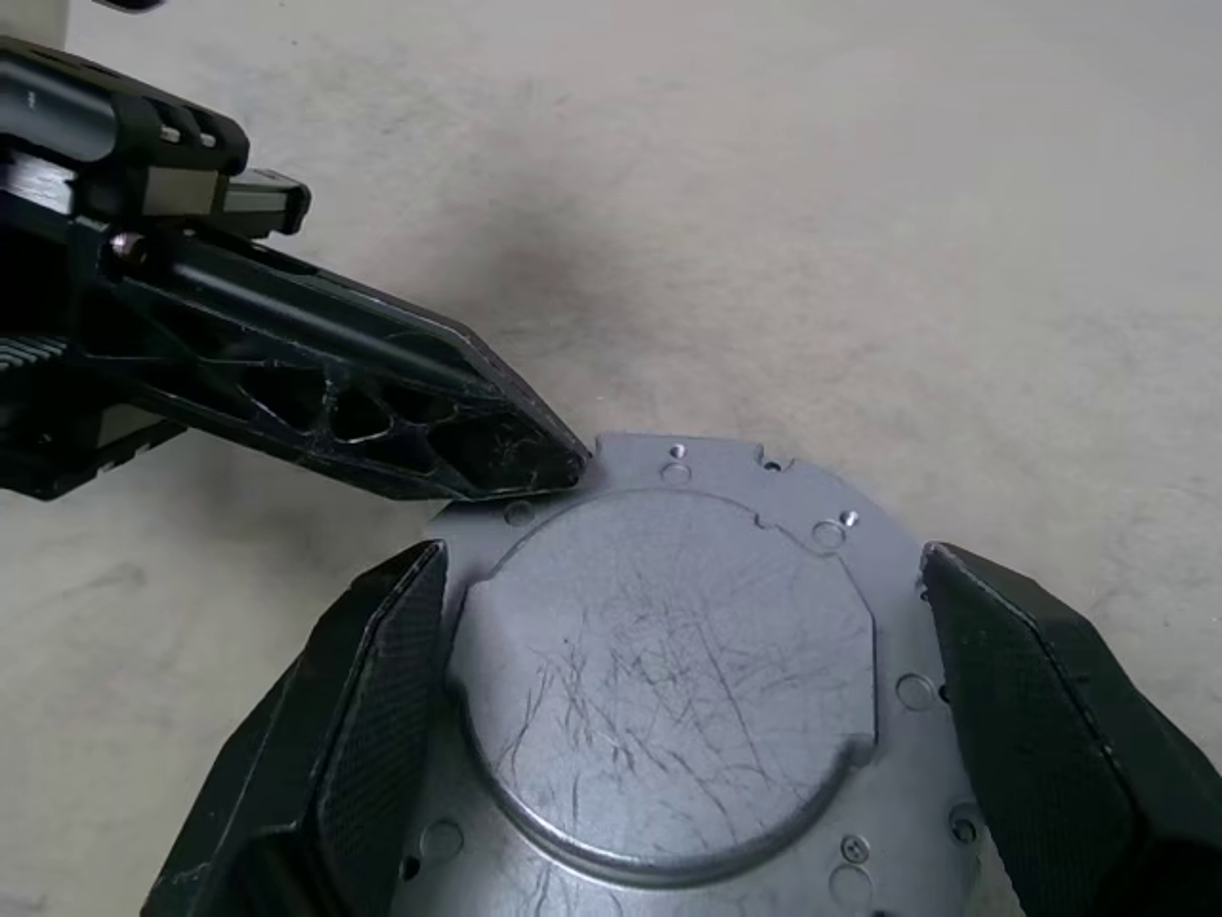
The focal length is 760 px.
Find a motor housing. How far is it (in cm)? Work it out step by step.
Pixel: (669, 669)
Edge pixels: (448, 674), (943, 675)
Apparent span = sqrt((943 - 448)**2 + (675 - 674)**2) = 495 px
True span ~ 6.2 cm
Distance = focal length * true span / apparent span = 760 * 6.2 / 495 = 9.5 cm
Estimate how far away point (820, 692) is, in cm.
9.0
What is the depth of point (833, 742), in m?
0.09
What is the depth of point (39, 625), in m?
0.14
